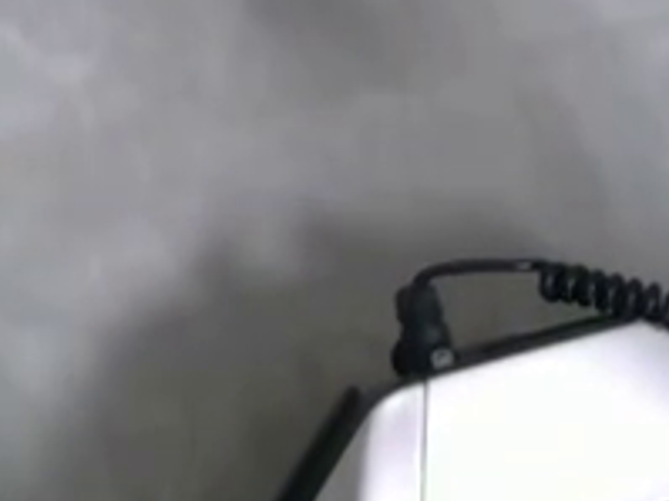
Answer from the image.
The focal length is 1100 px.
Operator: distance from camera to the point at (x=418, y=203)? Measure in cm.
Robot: 83.8 cm
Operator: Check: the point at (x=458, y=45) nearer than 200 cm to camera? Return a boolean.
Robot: true
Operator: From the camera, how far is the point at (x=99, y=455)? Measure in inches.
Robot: 30.3 in
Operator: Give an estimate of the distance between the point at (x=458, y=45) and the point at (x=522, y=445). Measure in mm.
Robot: 391 mm
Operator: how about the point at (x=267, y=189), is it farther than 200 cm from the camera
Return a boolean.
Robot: false
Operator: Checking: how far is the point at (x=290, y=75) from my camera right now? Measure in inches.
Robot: 32.9 in
